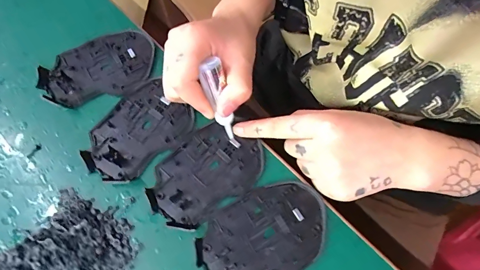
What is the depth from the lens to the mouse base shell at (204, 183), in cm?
28.7
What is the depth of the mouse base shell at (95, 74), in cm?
32.6
